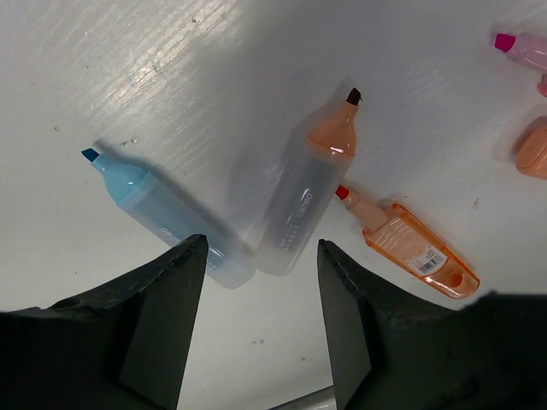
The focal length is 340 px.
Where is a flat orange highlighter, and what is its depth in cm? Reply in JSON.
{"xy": [410, 248], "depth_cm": 17.5}
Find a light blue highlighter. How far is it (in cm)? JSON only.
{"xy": [167, 214], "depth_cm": 16.4}
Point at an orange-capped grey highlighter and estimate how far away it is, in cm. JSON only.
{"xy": [312, 183], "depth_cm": 15.4}
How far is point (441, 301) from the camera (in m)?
0.22
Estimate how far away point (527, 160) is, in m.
0.15
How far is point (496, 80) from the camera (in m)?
0.14
